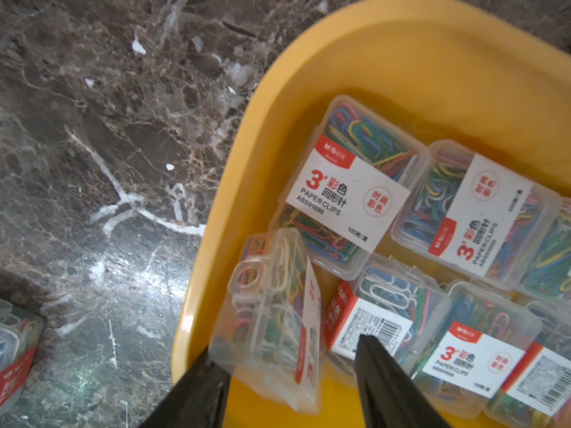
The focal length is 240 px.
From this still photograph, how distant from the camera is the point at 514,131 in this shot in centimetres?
9.5

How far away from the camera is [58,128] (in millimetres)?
133

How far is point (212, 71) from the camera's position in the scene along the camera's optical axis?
0.126 metres

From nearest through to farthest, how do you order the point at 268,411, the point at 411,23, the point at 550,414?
the point at 411,23, the point at 268,411, the point at 550,414

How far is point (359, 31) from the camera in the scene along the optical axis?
0.210ft

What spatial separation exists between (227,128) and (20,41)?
109 millimetres

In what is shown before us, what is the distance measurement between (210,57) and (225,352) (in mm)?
127

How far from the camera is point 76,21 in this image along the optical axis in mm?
122

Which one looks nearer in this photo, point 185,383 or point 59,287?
point 185,383

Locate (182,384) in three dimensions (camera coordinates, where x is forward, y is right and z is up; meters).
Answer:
(0.070, -0.029, -0.046)

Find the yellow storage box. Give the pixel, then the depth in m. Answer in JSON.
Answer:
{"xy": [433, 59], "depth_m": 0.074}

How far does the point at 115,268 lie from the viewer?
0.149 meters

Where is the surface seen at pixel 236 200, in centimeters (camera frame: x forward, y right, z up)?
(7.4, -1.5, 0.4)

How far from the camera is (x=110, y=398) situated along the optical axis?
0.167 metres

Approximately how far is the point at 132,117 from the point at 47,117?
0.147ft

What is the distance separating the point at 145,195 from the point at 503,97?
16.9 centimetres

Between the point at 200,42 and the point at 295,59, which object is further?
the point at 200,42

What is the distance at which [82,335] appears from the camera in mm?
157
